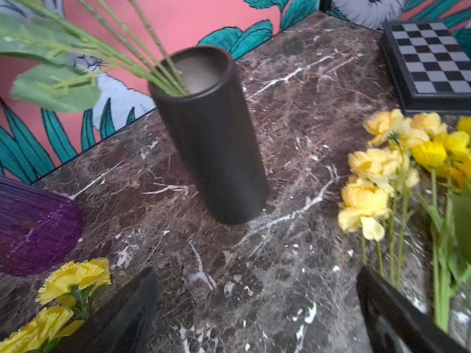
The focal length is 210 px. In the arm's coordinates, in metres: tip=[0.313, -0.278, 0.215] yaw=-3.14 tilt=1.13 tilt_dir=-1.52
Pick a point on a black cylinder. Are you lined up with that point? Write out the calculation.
Black cylinder: pixel (213, 143)
Going straight down, the gripper lands at: (273, 313)
Offset right in the image ≈ -0.040 m
Offset up in the image ≈ 0.104 m
Image right, in the arm's axes = (cos(yaw), sin(yaw)) = (cos(-3.14), sin(-3.14)) = (-1.000, -0.002)
Image up, in the arm's axes = (-sin(yaw), cos(yaw)) = (0.002, -1.000)
Move = offset right · image right + offset up · image up = -0.040 · (-1.000, -0.002) + 0.104 · (0.002, -1.000) = (0.040, -0.104) m
Target = tip + move = (0.313, -0.278) + (0.040, -0.104) = (0.353, -0.382) m
Length of the move = √(0.040² + (-0.104)²) = 0.111 m
Lined up (within 0.02 m)? 0.111 ≥ 0.02, so no
